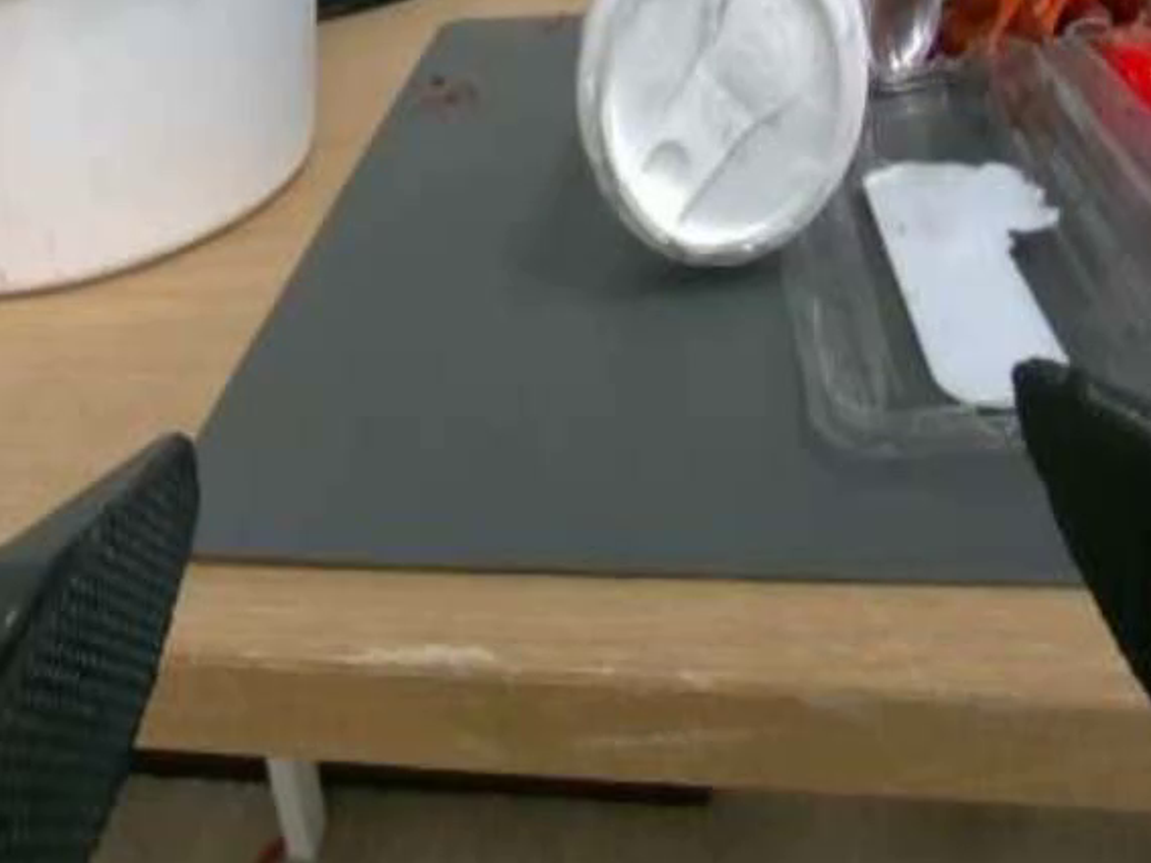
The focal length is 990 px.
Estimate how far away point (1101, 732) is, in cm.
18.5
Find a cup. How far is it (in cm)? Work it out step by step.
Location: (725, 76)
Opposite edges: (575, 77), (869, 77)
Size in pixels = 869 - 575 = 294 px
Physical size ≈ 8.7 cm
Depth = focal length × physical size / size in pixels = 990 × 8.7 / 294 = 29.3 cm
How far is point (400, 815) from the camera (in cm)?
112.5
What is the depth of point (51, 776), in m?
0.08
